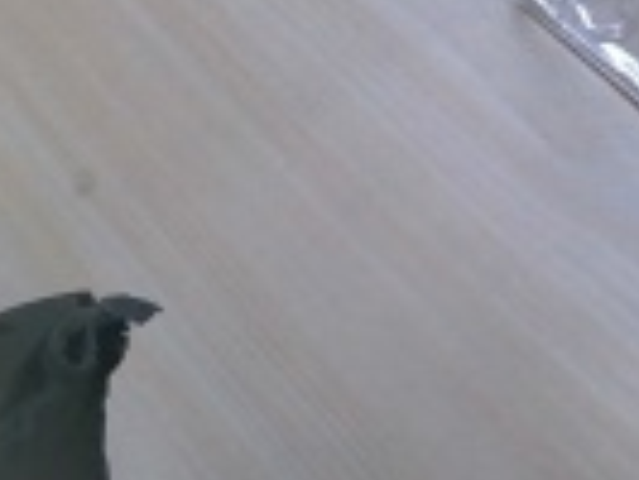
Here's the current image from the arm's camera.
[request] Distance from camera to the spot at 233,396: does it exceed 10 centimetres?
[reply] Yep.
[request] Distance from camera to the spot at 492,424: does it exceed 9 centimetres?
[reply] Yep.
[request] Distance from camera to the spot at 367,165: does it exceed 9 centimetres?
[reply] Yep.
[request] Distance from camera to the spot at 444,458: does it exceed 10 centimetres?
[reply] Yep.
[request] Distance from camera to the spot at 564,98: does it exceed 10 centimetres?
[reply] Yep.
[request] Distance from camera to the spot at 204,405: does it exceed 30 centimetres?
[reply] Nope.
